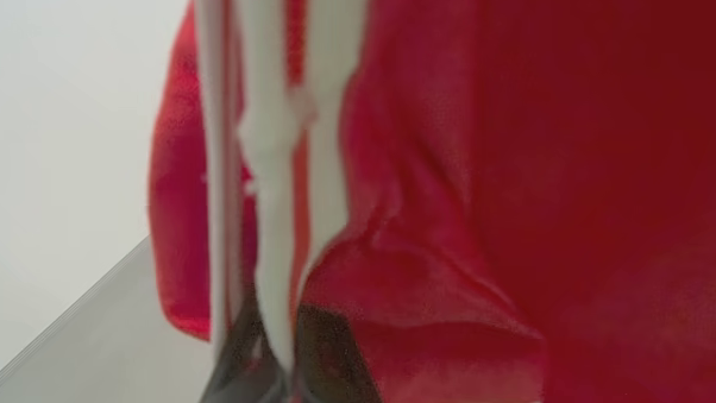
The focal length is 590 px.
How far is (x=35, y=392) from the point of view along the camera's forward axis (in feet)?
2.210

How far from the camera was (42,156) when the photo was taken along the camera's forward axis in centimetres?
65.7

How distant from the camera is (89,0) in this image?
67.2cm

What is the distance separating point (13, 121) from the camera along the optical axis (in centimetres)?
62.1

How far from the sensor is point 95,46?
2.257 feet

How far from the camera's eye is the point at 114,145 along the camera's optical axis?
2.410 ft

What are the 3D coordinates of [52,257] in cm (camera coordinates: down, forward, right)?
(6.9, 68.9, -38.3)

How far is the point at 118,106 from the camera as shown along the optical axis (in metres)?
0.729

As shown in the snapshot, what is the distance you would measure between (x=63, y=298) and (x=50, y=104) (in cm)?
25.3

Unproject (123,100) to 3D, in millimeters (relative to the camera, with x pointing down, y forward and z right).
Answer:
(-131, 732, -302)

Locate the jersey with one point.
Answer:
[579, 124]

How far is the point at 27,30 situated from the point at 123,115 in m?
0.155

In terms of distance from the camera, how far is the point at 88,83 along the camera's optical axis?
2.258ft
